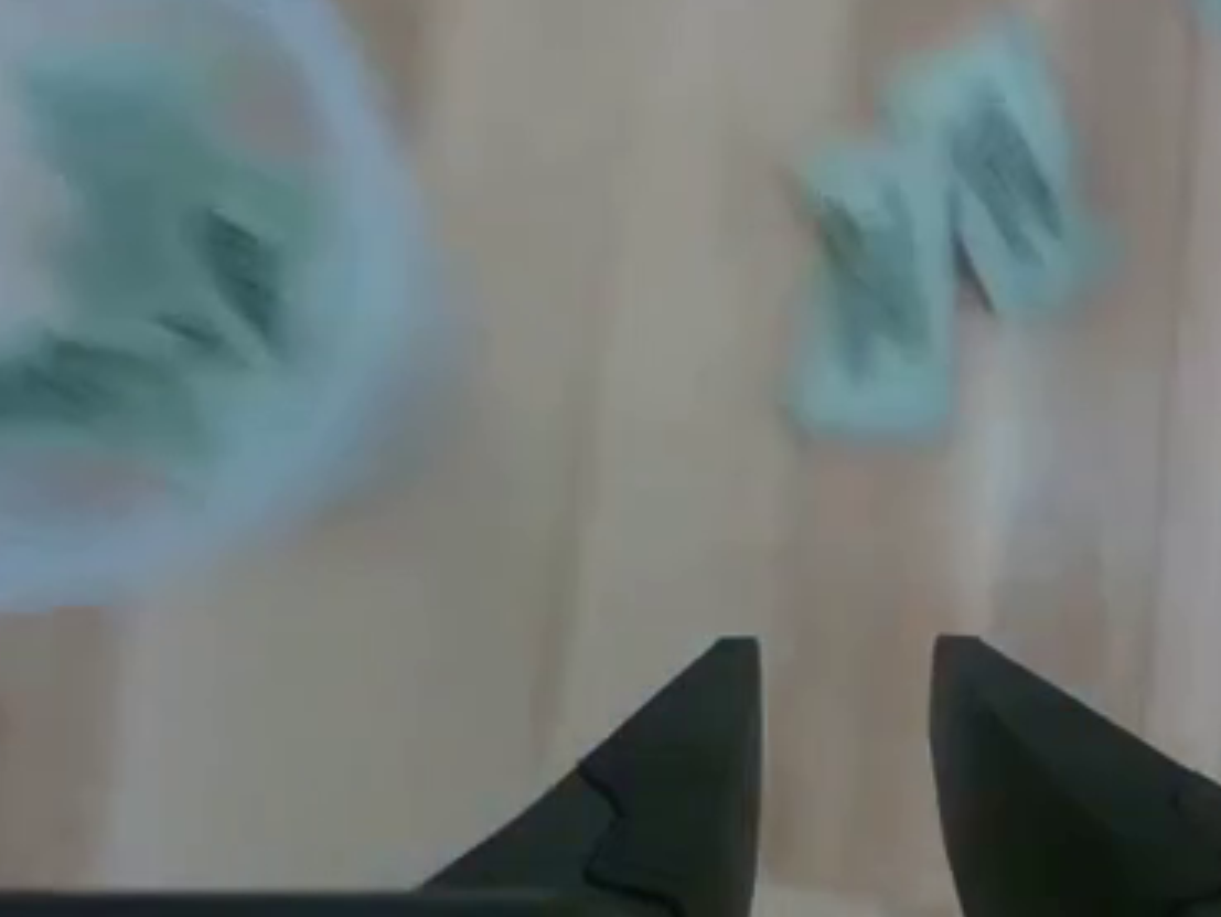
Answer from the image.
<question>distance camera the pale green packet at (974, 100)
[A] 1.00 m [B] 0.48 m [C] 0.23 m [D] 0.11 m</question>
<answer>[C]</answer>
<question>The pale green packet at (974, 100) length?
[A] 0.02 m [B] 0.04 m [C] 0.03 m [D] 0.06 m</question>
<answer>[D]</answer>
